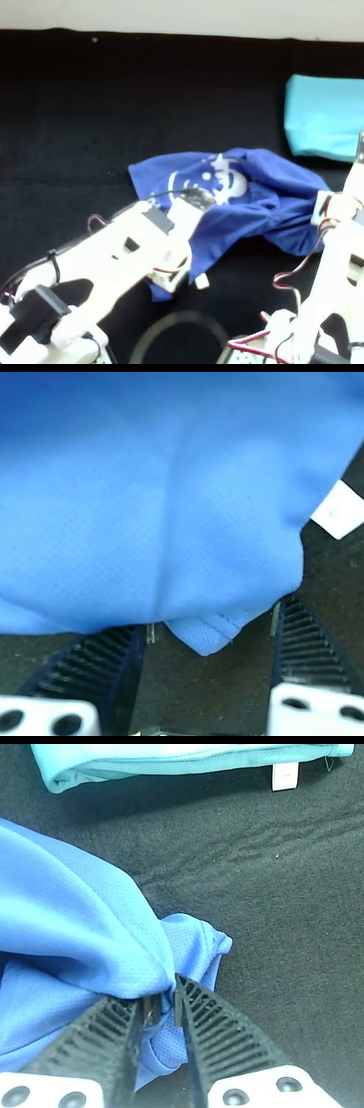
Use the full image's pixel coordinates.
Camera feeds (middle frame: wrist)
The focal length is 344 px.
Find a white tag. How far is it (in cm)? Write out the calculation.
Pixel: (343, 510)
Opposite edges: (328, 532), (358, 495)
Span in the image = √((358 - 328)² + (532 - 495)²) = 48 px
Actual span ≈ 1.5 cm
Distance from the camera = focal length · actual span / span in the image = 344 · 1.5 / 48 = 10.8 cm
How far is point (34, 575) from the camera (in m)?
0.092
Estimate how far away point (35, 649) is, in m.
0.140
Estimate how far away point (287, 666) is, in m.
0.089
